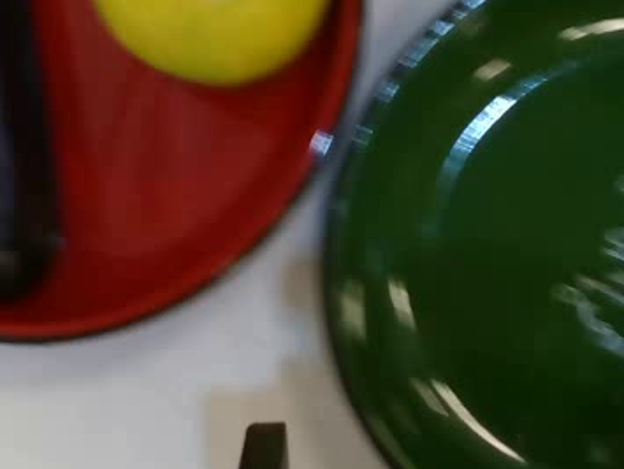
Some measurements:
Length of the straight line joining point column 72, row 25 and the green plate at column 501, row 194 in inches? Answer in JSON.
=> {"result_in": 7.2}
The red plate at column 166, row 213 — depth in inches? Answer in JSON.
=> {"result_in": 16.4}
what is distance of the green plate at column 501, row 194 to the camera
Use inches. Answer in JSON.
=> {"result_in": 15.4}
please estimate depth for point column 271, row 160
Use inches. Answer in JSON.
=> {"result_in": 16.0}
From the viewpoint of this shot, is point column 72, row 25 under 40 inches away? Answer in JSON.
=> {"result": true}
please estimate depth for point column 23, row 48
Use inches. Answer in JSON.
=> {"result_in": 16.5}
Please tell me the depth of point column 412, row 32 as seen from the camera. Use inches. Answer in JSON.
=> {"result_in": 15.9}
